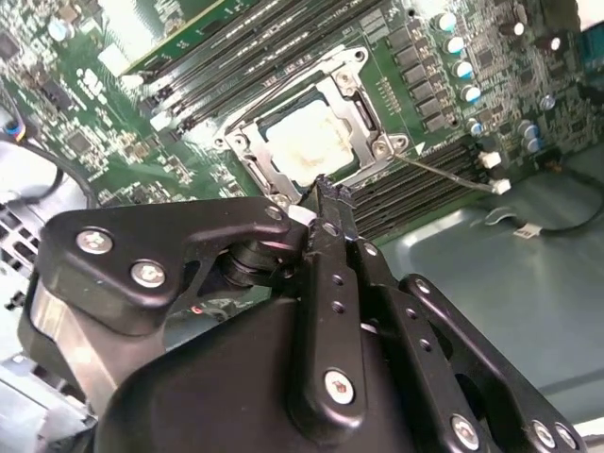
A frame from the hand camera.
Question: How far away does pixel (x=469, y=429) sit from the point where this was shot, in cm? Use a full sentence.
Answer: The distance between the lens and pixel (x=469, y=429) is 6.6 cm.

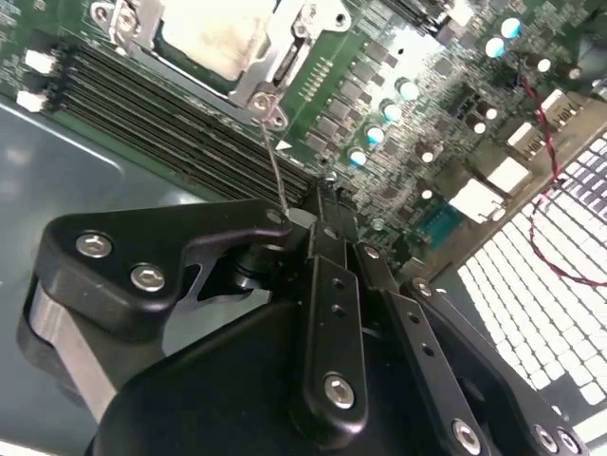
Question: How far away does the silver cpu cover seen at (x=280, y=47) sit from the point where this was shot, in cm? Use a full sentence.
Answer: The distance between the lens and the silver cpu cover seen at (x=280, y=47) is 17.2 cm.

